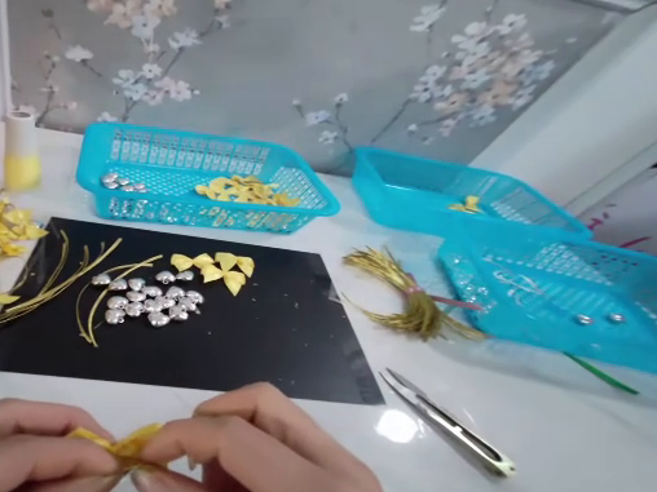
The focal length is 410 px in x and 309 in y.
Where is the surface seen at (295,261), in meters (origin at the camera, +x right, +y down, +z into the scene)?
(-0.035, 0.021, 0.459)

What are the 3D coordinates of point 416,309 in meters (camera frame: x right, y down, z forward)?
(0.077, 0.080, 0.454)

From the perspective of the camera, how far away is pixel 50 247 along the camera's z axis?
314mm

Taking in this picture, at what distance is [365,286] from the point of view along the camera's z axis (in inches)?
18.24

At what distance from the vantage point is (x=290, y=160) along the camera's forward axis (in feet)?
1.82

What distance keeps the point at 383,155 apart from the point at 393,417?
1.627ft

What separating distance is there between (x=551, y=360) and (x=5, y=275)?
0.50 metres

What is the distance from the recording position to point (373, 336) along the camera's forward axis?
15.95 inches

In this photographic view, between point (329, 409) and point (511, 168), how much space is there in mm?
648

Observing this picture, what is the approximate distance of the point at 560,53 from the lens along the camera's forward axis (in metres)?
0.65

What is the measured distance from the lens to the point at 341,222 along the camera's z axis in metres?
0.58

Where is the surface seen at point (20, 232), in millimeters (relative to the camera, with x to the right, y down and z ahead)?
(-269, -16, 306)

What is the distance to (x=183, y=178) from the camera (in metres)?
0.51

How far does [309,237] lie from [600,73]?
1.616ft

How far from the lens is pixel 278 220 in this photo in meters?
0.50

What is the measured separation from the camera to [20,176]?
1.105ft

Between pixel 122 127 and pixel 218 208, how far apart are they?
0.615ft

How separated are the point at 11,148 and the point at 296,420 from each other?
0.38 meters
